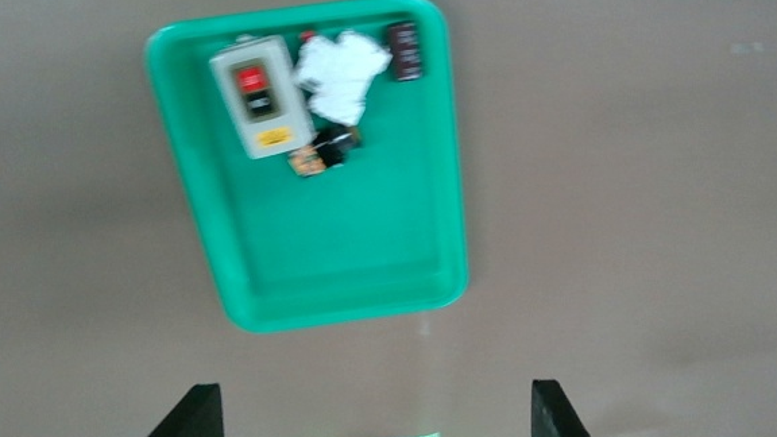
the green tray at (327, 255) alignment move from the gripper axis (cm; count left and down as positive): [8.5, 4.2]
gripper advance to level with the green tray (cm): 41.0
